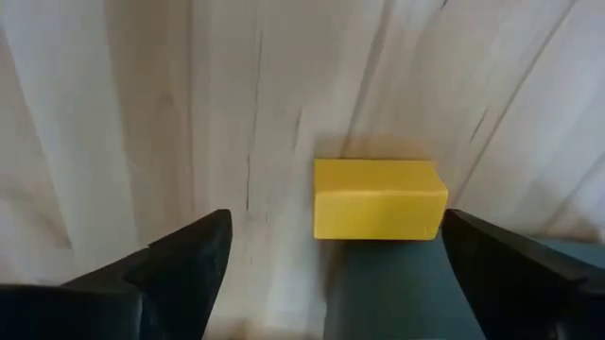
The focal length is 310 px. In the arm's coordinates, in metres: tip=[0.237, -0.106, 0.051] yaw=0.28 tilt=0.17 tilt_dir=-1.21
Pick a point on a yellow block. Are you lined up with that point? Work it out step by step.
Yellow block: at (379, 199)
Spot straight below the gripper: (327, 167)
Offset right in the image ≈ 0.023 m
Offset up in the image ≈ -0.009 m
Image right, in the arm's axes = (cos(yaw), sin(yaw)) = (cos(0.28), sin(0.28)) = (0.961, 0.276)
Image up, in the arm's axes = (-sin(yaw), cos(yaw)) = (-0.276, 0.961)
Move = offset right × image right + offset up × image up = 0.023 × (0.961, 0.276) + (-0.009) × (-0.276, 0.961) = (0.025, -0.002) m
Target = tip + move = (0.237, -0.106) + (0.025, -0.002) = (0.262, -0.108) m
Distance to move = √(0.025² + (-0.002)²) = 0.025 m
Lined up (within 0.02 m)? 0.025 ≥ 0.02, so no
